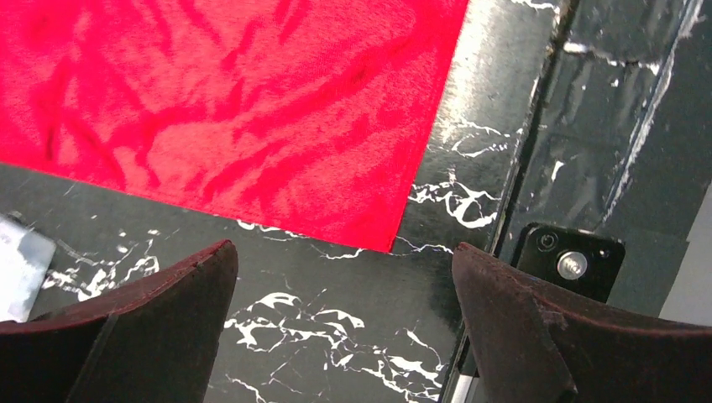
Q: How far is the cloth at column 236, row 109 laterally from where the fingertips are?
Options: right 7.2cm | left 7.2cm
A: left 7.2cm
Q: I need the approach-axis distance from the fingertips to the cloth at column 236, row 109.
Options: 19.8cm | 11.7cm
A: 11.7cm
